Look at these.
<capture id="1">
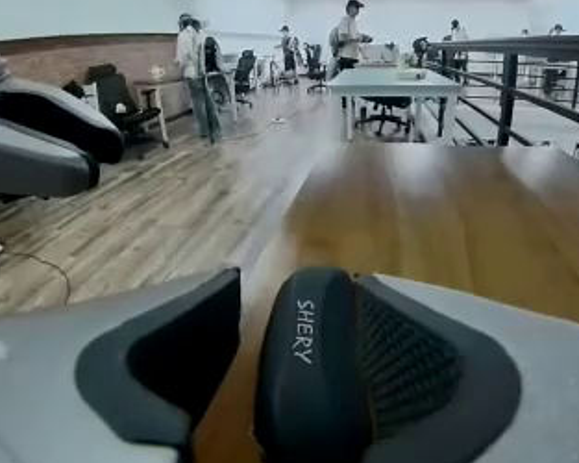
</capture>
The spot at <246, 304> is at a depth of 1 ft.
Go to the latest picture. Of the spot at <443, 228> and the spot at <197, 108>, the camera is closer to the spot at <443, 228>.
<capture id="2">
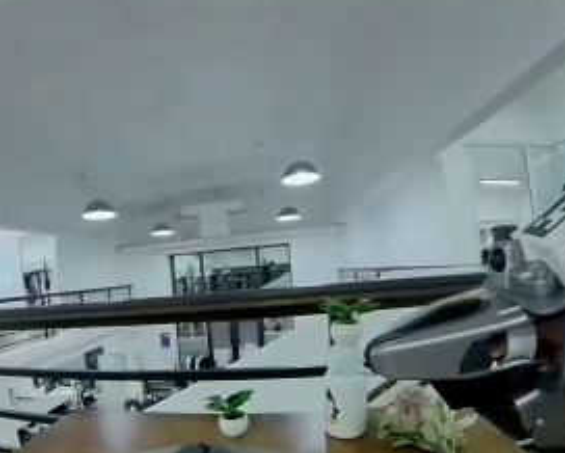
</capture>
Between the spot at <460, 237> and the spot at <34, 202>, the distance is 18 ft.
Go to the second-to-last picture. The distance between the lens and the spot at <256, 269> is 1 ft.
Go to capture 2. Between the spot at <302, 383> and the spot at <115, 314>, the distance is 2 ft.
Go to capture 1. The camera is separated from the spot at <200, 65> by 8 ft.
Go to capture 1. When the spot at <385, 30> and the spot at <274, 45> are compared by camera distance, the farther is the spot at <274, 45>.
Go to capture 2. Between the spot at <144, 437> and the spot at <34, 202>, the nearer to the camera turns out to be the spot at <144, 437>.
